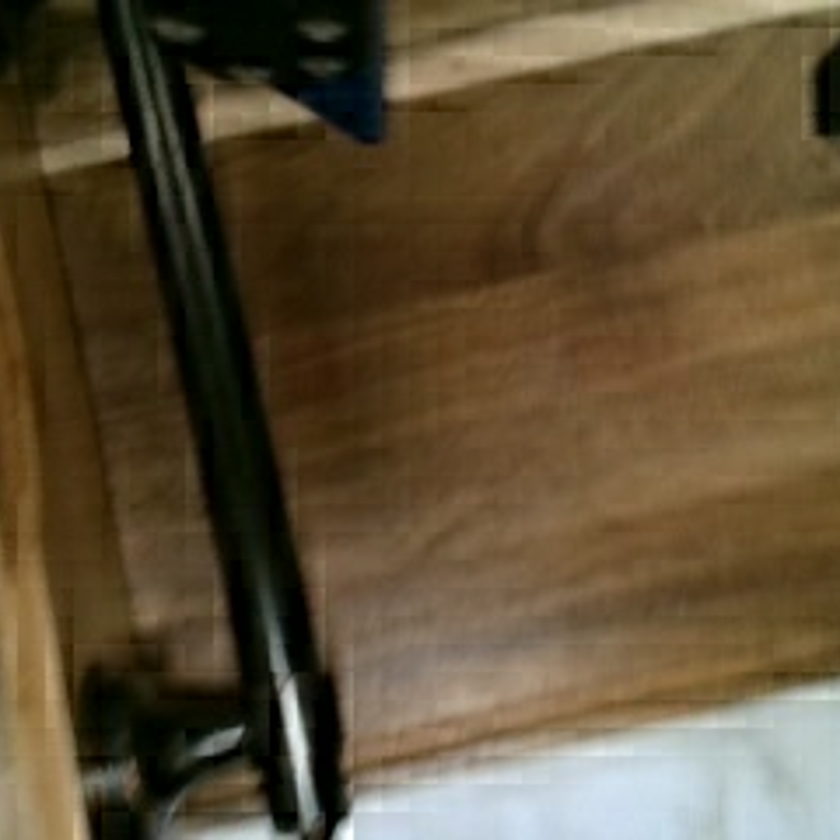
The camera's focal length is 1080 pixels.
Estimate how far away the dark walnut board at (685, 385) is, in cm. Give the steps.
Actual size ~ 22.4 cm
Edges: (612, 56), (754, 691)
Size in the image = sqrt((754 - 612)**2 + (691 - 56)**2) = 651 px
Distance from the camera = focal length * actual size / size in the image = 1080 * 22.4 / 651 = 37.2 cm
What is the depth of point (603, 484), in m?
0.359
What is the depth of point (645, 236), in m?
0.375
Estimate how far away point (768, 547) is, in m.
0.355
